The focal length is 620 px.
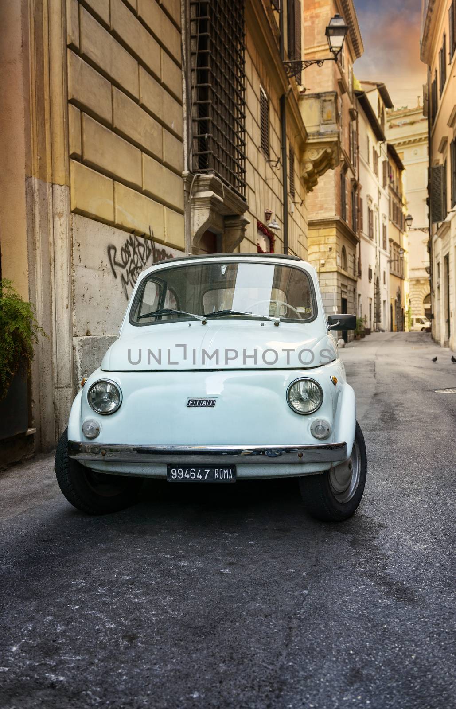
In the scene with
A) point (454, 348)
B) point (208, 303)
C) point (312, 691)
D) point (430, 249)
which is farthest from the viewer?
point (430, 249)

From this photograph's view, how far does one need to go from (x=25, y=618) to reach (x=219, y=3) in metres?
12.0

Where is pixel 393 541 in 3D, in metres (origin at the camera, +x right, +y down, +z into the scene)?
(0.92, 1.04, 3.45)

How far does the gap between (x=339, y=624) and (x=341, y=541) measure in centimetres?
98

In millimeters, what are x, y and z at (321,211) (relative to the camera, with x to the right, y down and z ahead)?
(4554, -6993, 30438)

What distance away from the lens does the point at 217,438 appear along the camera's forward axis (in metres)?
3.43

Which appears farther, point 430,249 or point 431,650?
point 430,249

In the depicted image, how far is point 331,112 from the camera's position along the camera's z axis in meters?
22.9

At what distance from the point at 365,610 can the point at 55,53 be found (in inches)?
251

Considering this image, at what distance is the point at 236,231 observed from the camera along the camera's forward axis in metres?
13.5

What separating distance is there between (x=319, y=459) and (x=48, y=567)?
4.98ft

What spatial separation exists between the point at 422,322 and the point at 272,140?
4544 cm

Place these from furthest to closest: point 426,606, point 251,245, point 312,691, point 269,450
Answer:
point 251,245 → point 269,450 → point 426,606 → point 312,691

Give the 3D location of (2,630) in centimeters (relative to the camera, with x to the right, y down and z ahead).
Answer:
(-90, 111, 250)

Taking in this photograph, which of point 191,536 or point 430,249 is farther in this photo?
point 430,249

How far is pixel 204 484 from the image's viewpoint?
480 centimetres

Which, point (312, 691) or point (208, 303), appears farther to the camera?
point (208, 303)

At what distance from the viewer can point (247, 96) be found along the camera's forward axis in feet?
47.9

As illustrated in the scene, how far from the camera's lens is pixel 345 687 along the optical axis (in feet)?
6.78

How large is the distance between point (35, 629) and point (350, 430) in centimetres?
196

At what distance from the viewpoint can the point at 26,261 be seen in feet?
20.3

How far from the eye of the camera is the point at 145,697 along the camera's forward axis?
6.67 feet

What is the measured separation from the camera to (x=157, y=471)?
3.53 metres
